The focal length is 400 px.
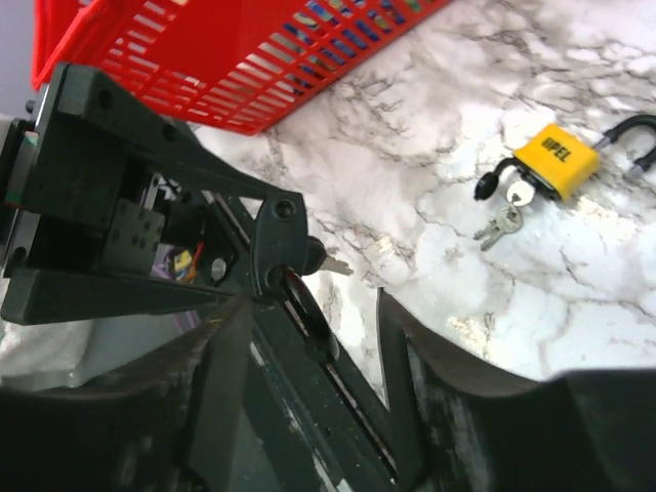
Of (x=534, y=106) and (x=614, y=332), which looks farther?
(x=534, y=106)

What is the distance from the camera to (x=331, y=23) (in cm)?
36.7

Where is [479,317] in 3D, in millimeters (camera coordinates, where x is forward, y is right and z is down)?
(321, 119, 55)

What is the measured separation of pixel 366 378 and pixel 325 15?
1.098 feet

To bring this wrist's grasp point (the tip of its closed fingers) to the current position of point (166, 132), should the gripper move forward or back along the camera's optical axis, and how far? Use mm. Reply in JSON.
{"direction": "forward", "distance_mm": 37}

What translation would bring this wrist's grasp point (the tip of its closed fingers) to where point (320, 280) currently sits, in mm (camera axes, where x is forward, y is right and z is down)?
(281, -5, 15)

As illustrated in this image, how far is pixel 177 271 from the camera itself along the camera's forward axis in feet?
1.979

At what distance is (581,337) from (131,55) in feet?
1.390

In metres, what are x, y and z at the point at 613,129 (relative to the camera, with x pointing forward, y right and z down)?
(0.266, 0.189, -0.079)

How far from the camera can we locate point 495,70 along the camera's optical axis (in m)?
0.339

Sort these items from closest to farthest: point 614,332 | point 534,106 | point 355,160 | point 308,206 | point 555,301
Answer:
point 614,332, point 555,301, point 534,106, point 355,160, point 308,206

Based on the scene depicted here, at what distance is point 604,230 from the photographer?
27.5cm

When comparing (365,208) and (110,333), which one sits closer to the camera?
(365,208)

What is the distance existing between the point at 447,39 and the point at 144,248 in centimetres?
32.4

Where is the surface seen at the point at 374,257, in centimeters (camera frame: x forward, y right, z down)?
(39.1, 4.3, 0.9)

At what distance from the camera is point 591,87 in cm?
29.1

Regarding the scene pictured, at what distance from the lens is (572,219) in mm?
288

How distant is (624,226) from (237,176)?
254mm

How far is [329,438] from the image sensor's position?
39.6 centimetres

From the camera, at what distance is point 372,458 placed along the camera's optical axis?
1.194ft

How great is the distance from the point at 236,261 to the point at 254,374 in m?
0.145

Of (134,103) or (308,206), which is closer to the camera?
(134,103)

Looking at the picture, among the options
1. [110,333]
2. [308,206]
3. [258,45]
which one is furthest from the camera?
[110,333]

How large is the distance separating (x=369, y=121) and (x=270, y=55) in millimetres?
117

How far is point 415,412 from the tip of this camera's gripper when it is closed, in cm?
7.7

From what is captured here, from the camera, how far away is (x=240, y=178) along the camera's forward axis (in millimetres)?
211

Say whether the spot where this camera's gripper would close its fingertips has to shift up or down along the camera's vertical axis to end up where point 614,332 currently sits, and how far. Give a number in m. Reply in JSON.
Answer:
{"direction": "down", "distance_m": 0.036}
